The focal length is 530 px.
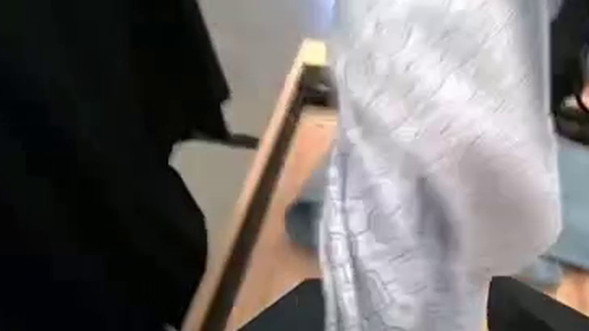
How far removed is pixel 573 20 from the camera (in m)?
0.63

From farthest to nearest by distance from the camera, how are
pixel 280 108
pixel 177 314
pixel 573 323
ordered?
pixel 280 108 > pixel 177 314 > pixel 573 323

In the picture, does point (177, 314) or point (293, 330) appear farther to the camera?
point (177, 314)

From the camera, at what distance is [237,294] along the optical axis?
1.947 feet

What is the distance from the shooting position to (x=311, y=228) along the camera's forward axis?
2.083 feet

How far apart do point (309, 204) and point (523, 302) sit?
54.9 centimetres

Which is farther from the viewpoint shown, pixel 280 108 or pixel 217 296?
pixel 280 108

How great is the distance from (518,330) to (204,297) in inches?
20.79

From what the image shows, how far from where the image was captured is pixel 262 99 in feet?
7.62

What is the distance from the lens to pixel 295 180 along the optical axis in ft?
2.38

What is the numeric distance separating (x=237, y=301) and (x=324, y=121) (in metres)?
0.34

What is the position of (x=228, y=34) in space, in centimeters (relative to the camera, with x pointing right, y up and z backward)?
(-31.0, 63.9, -271.8)

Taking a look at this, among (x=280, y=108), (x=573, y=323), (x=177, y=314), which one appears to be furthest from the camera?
(x=280, y=108)

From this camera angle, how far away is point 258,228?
0.66 m

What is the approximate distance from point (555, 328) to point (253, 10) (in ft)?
9.71

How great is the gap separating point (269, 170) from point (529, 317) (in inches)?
25.69

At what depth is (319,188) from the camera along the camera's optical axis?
632 mm

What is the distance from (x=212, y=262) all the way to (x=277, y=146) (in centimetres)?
21.3

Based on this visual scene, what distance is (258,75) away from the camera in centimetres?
245.6

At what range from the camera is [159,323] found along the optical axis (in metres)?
0.52

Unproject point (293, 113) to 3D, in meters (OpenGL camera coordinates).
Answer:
(0.002, 0.078, -0.825)

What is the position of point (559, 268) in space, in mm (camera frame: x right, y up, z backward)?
(321, -125, -592)
